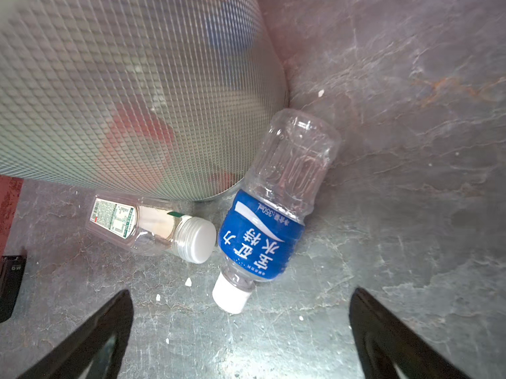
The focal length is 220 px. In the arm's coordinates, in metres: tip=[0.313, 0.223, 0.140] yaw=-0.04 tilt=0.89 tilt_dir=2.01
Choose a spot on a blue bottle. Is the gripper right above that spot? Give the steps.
Blue bottle: at (262, 243)
Spot straight below the gripper: (307, 272)
Offset right in the image ≈ -0.016 m
Offset up in the image ≈ 0.023 m
Image right, in the arm's axes = (cos(yaw), sin(yaw)) = (cos(-0.04), sin(-0.04)) = (0.999, -0.040)
Image up, in the arm's axes = (-sin(yaw), cos(yaw)) = (0.040, 0.999)
Move = offset right * image right + offset up * image up = -0.016 * (0.999, -0.040) + 0.023 * (0.040, 0.999) = (-0.015, 0.024) m
Target = tip + move = (0.313, 0.223) + (-0.015, 0.024) = (0.298, 0.247) m
Length of the move = sqrt((-0.015)^2 + 0.024^2) = 0.028 m
Lined up (within 0.02 m)? 0.028 >= 0.02, so no
